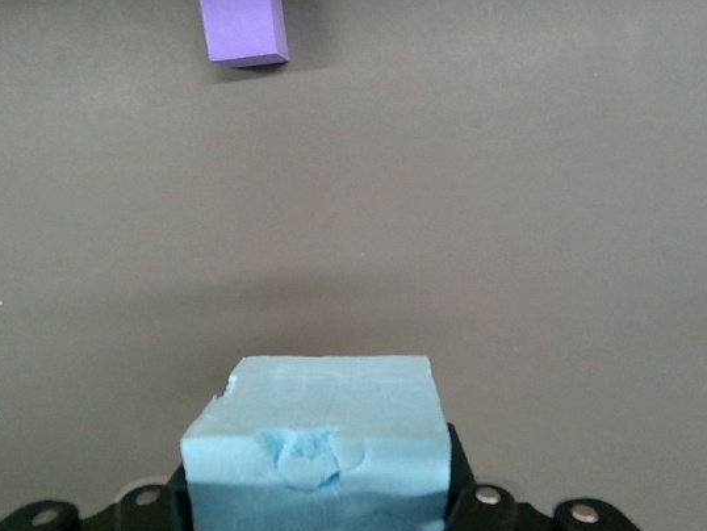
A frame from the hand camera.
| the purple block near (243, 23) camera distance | 44.1 centimetres |
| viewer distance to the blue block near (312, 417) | 12.6 centimetres |
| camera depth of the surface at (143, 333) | 59.2 centimetres |
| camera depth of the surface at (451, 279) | 55.3 centimetres |
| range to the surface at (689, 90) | 48.9 centimetres |
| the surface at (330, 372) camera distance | 16.1 centimetres |
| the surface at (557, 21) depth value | 48.0 centimetres |
